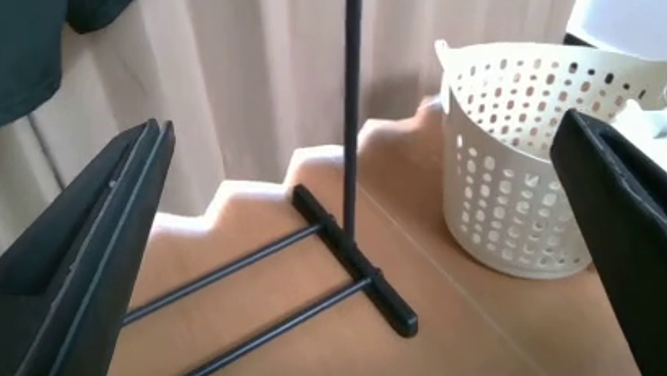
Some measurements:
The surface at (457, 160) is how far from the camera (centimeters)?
Roughly 95.4 centimeters.
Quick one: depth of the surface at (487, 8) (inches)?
The depth is 51.6 inches.
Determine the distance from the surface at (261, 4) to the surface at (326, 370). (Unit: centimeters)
approx 63.9 centimeters
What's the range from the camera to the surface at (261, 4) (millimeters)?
Close to 918 millimeters.
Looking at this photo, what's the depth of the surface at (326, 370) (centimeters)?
92.6 centimeters from the camera.
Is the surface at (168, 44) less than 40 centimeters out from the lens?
no
